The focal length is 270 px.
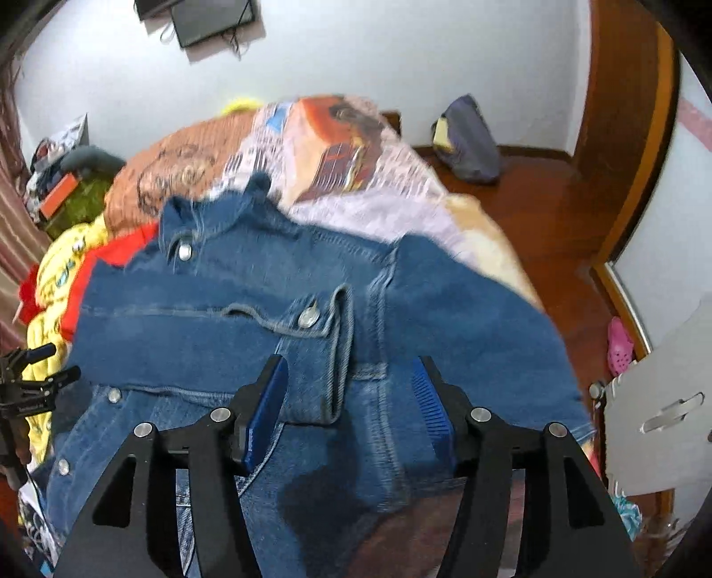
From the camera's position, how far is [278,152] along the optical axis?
476 millimetres

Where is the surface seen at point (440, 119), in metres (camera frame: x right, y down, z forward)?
(0.487, -0.912, 1.164)

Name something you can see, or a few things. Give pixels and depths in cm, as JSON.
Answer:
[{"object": "brown printed bedspread", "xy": [187, 173], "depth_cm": 53.5}, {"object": "buttoned cuff", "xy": [324, 333], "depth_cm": 19.5}, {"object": "grey bag", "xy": [467, 142], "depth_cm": 111.3}]

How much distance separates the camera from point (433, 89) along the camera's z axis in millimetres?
1101

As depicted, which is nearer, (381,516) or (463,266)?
(381,516)

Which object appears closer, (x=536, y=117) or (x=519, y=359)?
(x=519, y=359)

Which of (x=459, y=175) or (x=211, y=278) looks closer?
(x=211, y=278)

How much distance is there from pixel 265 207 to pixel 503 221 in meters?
1.102

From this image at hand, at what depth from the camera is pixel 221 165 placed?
1.546 ft

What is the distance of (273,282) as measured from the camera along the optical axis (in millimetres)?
267

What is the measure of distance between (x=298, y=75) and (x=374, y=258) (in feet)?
4.324

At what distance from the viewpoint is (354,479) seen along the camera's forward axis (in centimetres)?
13.4

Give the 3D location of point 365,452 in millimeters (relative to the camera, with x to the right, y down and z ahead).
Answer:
(11, 96, 147)

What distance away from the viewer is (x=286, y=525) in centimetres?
10.8

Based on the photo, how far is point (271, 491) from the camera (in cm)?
12.5

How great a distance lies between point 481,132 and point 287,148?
1.124 meters

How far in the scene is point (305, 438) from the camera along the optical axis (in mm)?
158

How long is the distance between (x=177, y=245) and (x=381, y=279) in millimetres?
275
